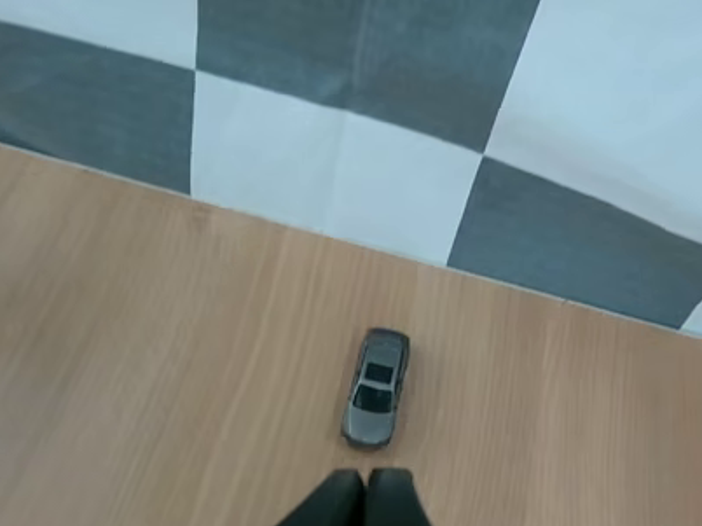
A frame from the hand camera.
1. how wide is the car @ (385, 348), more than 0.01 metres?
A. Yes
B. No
A
